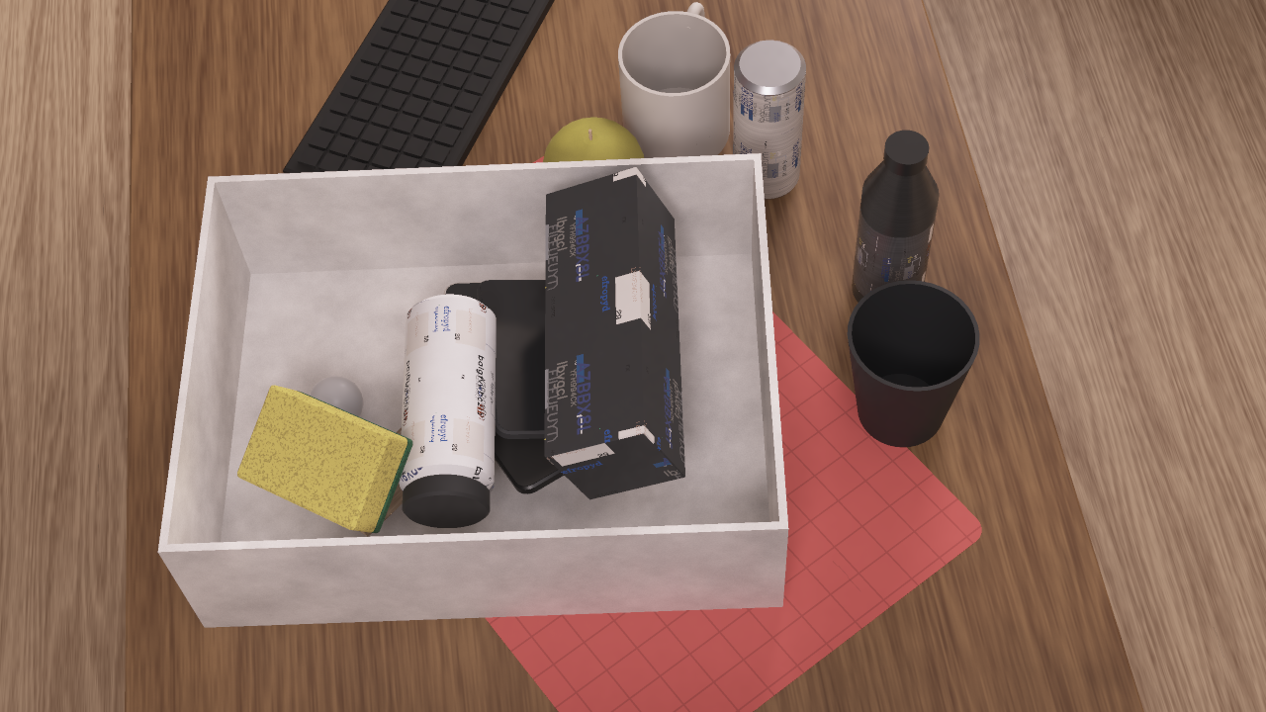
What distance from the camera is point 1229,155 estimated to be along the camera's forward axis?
2.225 m

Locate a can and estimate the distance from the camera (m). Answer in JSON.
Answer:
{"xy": [770, 111], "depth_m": 1.312}

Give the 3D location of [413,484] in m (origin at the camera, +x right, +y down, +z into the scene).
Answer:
(-0.144, 0.084, 1.172)

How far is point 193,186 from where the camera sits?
1439 millimetres

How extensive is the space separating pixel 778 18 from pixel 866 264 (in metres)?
0.304

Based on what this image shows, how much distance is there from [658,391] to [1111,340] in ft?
3.512

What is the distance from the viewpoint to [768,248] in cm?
138.3

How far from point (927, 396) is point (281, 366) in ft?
1.587

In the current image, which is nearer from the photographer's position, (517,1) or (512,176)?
(512,176)

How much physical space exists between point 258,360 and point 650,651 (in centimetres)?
37.9

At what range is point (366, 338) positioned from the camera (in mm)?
1350

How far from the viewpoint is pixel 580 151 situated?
1349 millimetres

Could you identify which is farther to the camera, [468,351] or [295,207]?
[295,207]

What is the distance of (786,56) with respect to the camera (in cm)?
131.0

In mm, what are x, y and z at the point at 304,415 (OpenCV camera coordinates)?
(-218, 40, 1183)

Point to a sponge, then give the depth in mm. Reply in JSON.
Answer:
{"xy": [324, 459], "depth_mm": 1171}

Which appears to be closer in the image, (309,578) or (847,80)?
(309,578)

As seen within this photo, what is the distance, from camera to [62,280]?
7.214ft

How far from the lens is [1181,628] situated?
6.221ft
